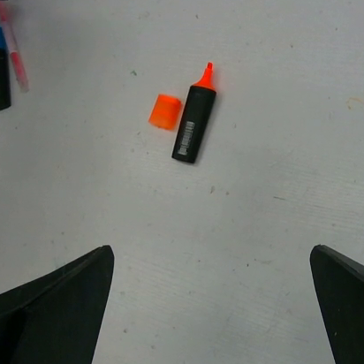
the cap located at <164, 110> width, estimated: 2.6 centimetres.
